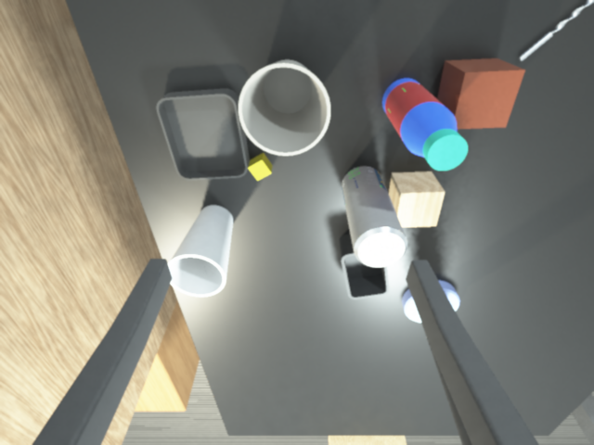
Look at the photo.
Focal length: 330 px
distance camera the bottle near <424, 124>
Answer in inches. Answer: I'd estimate 10.7 in.
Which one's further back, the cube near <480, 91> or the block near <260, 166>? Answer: The block is the farther one.
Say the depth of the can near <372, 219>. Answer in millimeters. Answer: Roughly 326 mm from the viewpoint.
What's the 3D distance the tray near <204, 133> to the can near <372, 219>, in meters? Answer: It's about 0.222 m.
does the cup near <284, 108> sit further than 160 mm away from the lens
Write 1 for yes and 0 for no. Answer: 1
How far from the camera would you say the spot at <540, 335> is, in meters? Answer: Roughly 0.627 m from the viewpoint.
